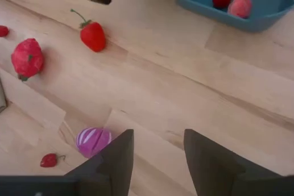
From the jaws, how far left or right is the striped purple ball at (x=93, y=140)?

3.1 in to the left to line up with the striped purple ball at (x=93, y=140).

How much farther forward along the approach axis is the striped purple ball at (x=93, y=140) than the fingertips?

About 4.8 in.

